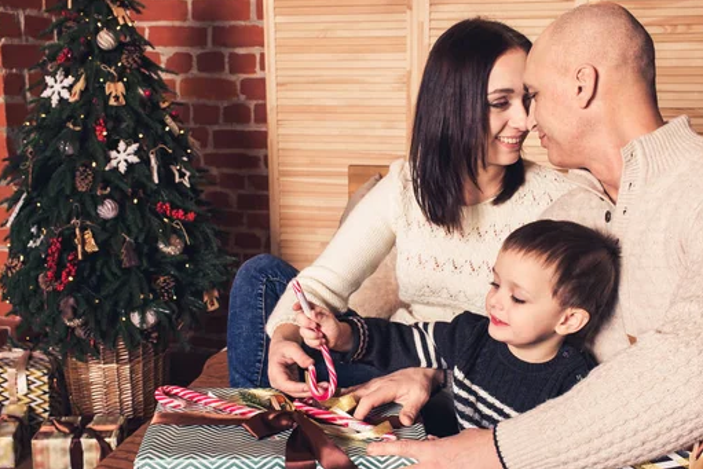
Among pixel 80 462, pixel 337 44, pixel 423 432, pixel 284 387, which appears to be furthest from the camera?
pixel 337 44

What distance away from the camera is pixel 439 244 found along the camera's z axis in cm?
181

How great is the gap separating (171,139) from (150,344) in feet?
2.41

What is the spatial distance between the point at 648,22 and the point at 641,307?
5.74 feet

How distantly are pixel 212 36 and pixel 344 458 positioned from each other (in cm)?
249

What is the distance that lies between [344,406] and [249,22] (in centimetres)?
226

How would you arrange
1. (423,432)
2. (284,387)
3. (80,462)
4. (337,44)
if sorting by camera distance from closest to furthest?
(423,432), (284,387), (80,462), (337,44)

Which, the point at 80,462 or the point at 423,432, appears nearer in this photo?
the point at 423,432

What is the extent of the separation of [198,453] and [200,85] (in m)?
2.42

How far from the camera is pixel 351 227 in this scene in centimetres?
186

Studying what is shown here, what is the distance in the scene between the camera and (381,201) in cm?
186

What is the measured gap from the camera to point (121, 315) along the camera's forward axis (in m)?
2.55

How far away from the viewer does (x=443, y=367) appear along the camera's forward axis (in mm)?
1542

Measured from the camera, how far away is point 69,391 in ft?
9.00

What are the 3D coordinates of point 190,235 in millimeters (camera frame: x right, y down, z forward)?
(-561, 5, 2656)

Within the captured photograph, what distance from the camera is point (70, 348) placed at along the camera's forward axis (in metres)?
2.59

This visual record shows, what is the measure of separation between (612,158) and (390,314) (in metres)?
0.91

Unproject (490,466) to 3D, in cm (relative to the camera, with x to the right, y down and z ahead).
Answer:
(21, 34, 111)

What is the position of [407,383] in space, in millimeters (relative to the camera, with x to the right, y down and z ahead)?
(103, 272, 1375)

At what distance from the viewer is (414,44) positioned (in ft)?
9.67

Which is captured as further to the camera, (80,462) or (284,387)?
(80,462)

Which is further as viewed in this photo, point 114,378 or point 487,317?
point 114,378

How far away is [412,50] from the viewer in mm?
2956
